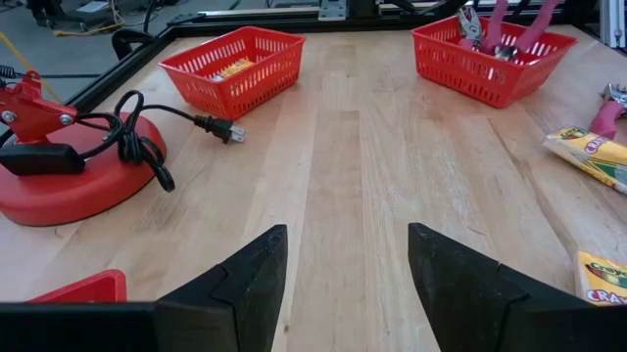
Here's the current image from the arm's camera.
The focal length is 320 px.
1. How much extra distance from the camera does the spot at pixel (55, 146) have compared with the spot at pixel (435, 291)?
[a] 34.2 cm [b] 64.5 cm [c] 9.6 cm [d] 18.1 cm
d
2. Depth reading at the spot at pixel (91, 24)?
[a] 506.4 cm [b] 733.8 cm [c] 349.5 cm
c
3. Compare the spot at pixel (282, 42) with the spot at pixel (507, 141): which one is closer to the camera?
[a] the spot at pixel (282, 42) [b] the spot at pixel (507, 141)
b
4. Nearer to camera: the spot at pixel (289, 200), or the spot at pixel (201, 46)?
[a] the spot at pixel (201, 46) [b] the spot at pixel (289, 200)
b
